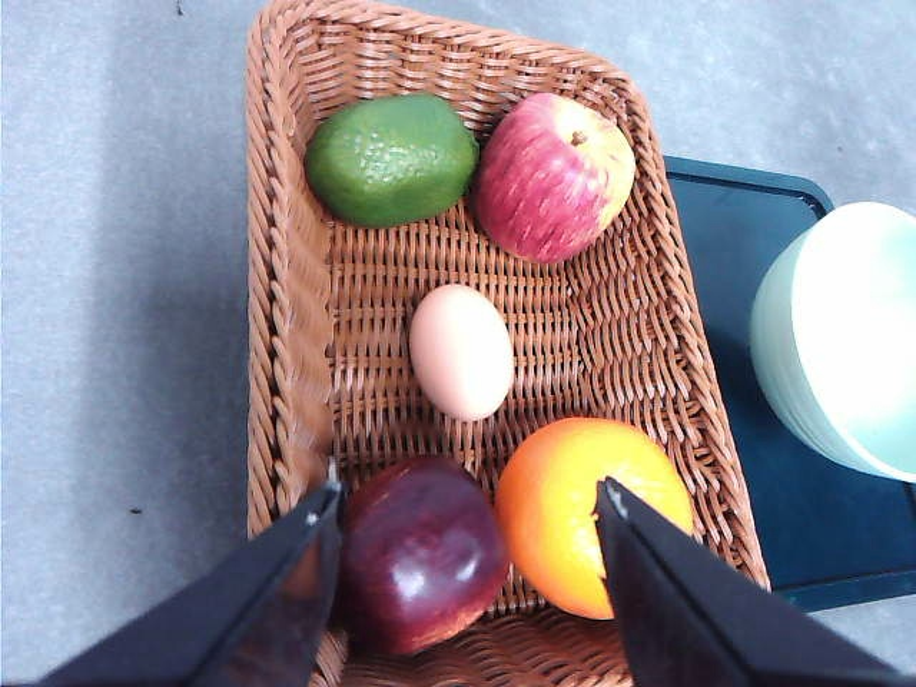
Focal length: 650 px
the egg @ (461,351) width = 4.4 cm
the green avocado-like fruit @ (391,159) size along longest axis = 7.7 cm
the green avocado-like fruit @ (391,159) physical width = 5.3 cm
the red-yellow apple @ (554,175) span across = 6.7 cm
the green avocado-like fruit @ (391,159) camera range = 27.2 cm
